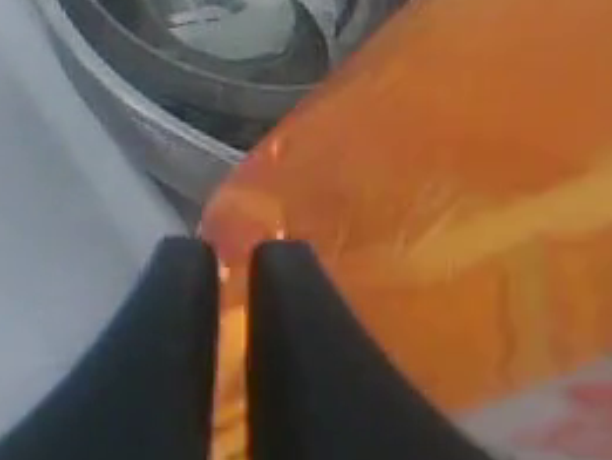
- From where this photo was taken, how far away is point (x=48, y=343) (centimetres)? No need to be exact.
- The depth is 38 centimetres.
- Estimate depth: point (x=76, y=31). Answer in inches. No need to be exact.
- The camera is 14 inches from point (x=76, y=31).
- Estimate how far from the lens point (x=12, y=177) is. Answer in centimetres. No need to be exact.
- Looks like 42 centimetres.
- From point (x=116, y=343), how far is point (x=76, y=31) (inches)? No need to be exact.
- Approximately 11 inches.
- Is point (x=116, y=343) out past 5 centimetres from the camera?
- yes
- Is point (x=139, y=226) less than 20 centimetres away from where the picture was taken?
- no
